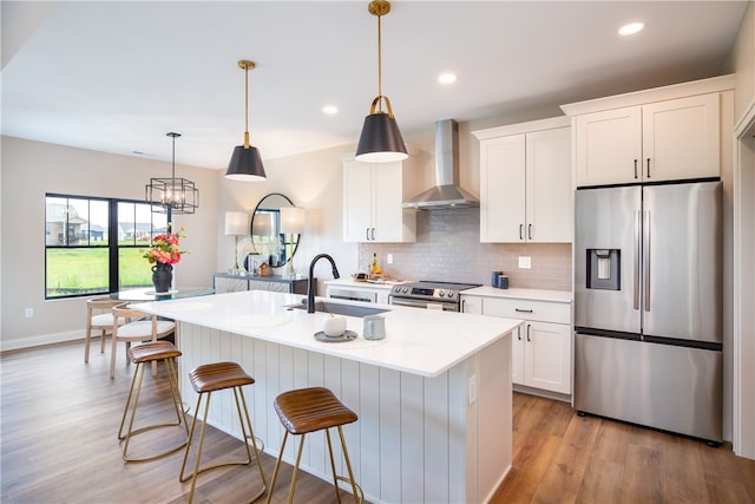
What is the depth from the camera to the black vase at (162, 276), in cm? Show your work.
Edge pixels: (161, 262), (161, 293)
Real size across the view ≈ 34.4 cm
Size in pixels = 293 − 262 = 31 px
Focal length ≈ 400 px
Depth = focal length × real size ÷ size in pixels = 400 × 34.4 ÷ 31 = 443.9 cm
